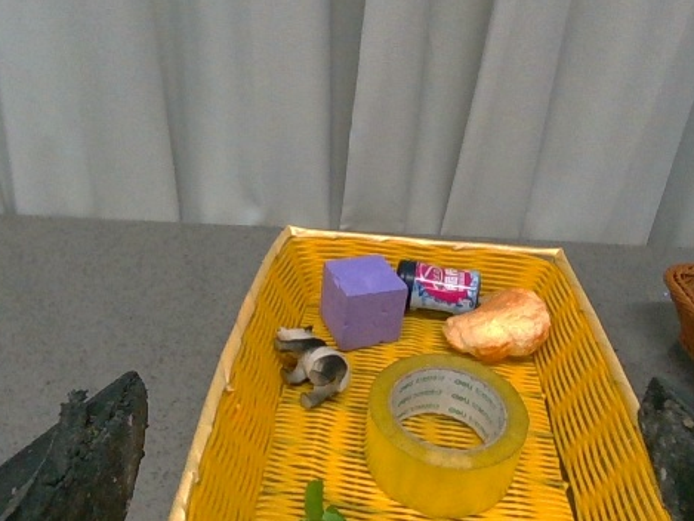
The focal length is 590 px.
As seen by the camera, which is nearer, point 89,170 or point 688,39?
point 688,39

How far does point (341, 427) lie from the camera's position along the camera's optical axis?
0.451 m

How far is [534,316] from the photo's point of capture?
505 millimetres

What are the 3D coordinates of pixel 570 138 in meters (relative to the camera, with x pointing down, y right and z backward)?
(-0.139, 0.256, -0.687)

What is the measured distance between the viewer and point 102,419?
8.2 cm

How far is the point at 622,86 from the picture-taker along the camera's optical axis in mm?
647

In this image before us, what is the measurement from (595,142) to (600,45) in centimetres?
10.8

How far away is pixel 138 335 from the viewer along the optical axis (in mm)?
540

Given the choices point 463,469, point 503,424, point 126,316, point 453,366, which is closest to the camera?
point 463,469

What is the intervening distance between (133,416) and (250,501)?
1.032 feet

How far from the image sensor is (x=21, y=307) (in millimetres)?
569

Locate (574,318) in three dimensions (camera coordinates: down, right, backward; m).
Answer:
(0.050, 0.195, -0.507)

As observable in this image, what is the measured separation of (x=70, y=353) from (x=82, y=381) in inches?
1.69

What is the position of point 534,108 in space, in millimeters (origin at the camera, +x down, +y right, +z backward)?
(-163, 203, -649)

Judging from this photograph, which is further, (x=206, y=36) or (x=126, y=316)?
(x=206, y=36)

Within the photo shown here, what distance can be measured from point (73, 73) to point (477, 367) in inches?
20.56

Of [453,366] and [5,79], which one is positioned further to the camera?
[5,79]

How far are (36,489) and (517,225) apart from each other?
0.721 m

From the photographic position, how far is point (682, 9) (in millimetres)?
602

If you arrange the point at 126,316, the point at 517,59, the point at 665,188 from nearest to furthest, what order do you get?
the point at 126,316, the point at 517,59, the point at 665,188

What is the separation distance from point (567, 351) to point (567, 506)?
136 millimetres

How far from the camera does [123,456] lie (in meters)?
0.086

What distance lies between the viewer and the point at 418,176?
71.0 centimetres
